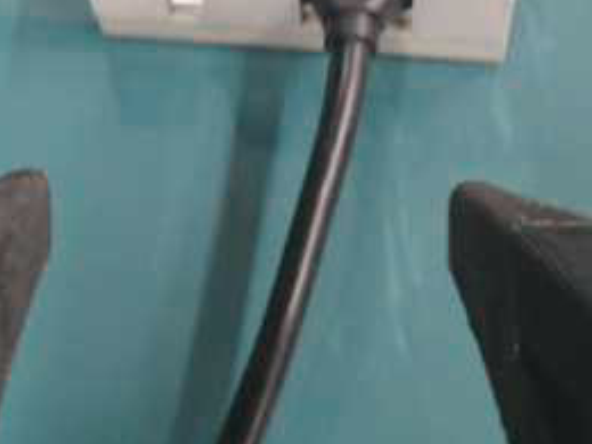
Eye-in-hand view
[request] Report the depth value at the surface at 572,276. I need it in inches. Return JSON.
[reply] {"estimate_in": 4.9}
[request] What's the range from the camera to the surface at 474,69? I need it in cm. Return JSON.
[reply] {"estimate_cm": 23.2}
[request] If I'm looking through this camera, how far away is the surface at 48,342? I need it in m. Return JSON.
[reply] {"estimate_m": 0.214}
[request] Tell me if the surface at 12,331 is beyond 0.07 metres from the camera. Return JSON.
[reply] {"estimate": true}
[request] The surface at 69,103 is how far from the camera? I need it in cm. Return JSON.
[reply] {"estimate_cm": 23.0}
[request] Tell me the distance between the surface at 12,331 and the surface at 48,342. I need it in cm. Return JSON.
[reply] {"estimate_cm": 6.4}
